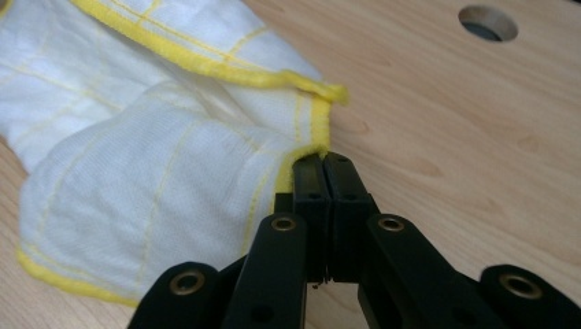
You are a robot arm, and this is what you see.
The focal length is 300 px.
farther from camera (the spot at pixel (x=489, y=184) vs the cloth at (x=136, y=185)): the spot at pixel (x=489, y=184)
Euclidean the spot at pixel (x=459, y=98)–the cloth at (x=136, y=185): 21 centimetres
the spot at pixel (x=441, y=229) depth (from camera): 16 centimetres
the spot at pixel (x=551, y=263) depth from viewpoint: 15 centimetres
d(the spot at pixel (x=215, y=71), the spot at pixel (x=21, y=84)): 12 centimetres
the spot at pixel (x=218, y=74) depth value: 17 centimetres
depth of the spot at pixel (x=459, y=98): 21 centimetres
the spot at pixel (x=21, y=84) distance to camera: 18 centimetres
